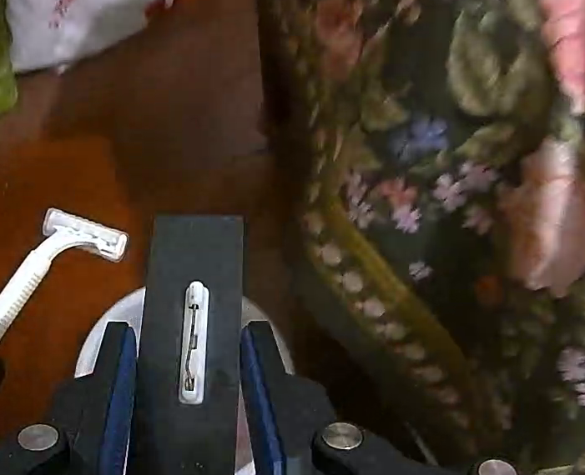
Okay, how far behind the spot at (x=443, y=279) does the spot at (x=6, y=72) sit, in cm? A rough figure will do. 41 cm
distance the spot at (x=572, y=181) and the spot at (x=443, y=279)
[cm] A rough figure will do. 9 cm
Give me the depth of the spot at (x=373, y=438). [cm] A rough figure will do. 8 cm
What's the range from the camera to the spot at (x=572, y=181), in cm? A rough figure will do. 17 cm
